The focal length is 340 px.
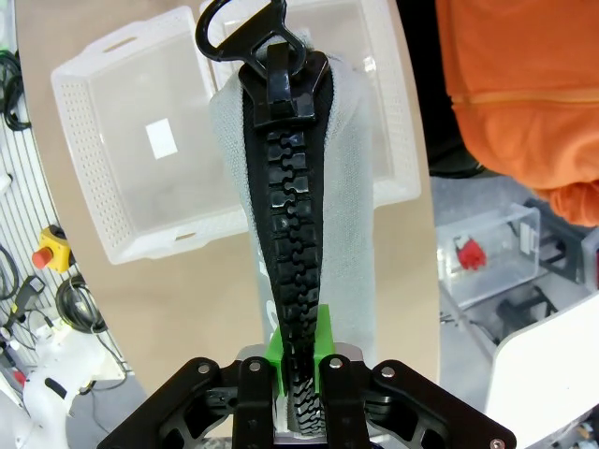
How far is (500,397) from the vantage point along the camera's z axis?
0.472 metres

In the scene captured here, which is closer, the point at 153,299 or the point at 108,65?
the point at 108,65

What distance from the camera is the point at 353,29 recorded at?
0.397m

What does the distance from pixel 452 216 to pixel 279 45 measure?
4.905ft

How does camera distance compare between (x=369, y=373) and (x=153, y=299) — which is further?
(x=153, y=299)

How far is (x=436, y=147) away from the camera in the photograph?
0.542m

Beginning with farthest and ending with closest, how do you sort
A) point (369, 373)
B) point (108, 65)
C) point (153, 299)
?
point (153, 299), point (108, 65), point (369, 373)

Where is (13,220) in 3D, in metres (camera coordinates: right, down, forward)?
(-0.687, -0.025, 0.595)

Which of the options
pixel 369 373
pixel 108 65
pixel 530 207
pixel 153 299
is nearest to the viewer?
pixel 369 373

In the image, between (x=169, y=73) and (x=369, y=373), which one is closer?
(x=369, y=373)

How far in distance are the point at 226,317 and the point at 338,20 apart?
482 mm

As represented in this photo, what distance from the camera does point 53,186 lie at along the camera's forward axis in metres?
0.450

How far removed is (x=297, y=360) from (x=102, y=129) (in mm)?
471

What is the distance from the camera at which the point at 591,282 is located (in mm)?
1071

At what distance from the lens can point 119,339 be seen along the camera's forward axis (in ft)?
1.818

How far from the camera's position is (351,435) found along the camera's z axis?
0.071 metres

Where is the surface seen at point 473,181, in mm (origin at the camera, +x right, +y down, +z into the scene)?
(762, -220, 1385)

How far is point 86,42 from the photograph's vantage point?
0.378m

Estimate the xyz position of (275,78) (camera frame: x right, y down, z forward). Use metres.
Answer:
(-0.009, -0.050, 0.103)

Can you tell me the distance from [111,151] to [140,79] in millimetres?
115

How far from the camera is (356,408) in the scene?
0.080 metres

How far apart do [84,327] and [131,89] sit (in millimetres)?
566

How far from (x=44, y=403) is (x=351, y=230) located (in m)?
0.712
